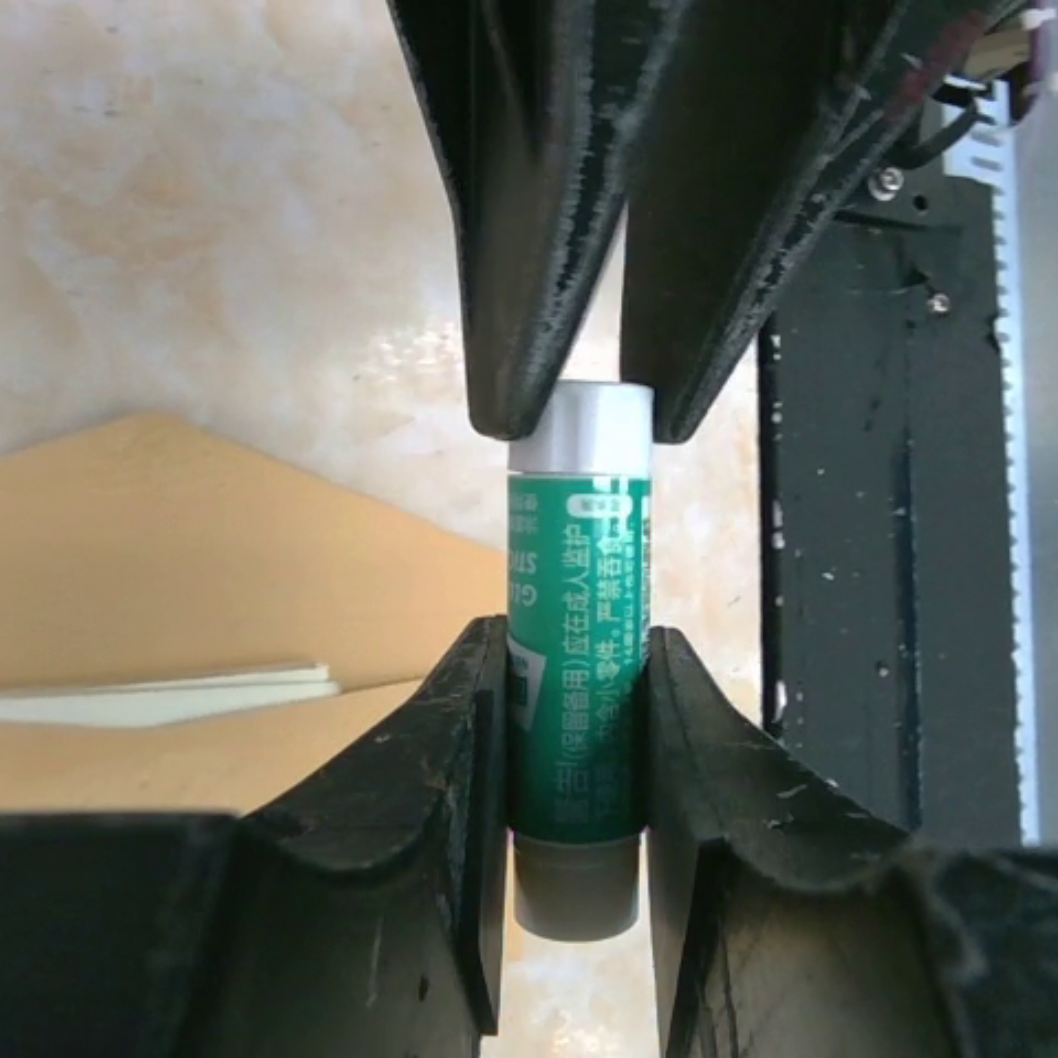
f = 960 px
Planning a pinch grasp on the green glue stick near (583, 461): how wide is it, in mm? About 17 millimeters.
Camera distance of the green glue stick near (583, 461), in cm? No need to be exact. Approximately 12 centimeters.
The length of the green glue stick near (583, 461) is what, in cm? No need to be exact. around 7 centimeters
